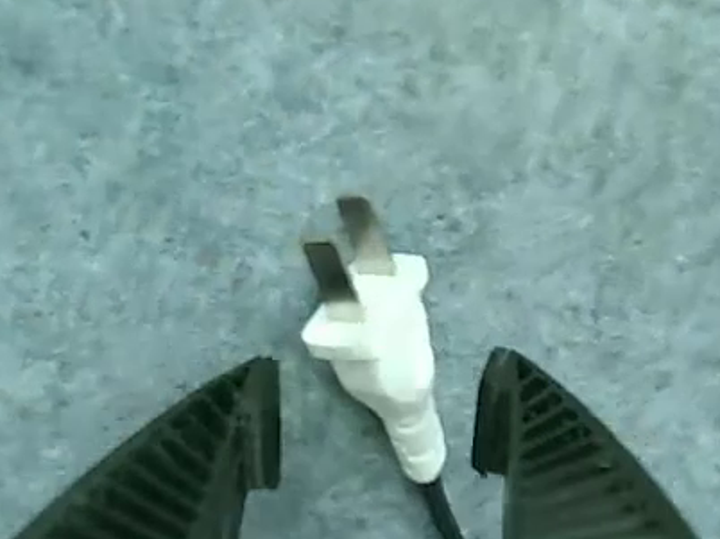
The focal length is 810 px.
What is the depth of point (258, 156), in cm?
13.9
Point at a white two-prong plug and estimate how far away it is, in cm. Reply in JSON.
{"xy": [368, 328], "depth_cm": 13.6}
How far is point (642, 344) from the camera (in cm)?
16.6
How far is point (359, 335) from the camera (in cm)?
13.5
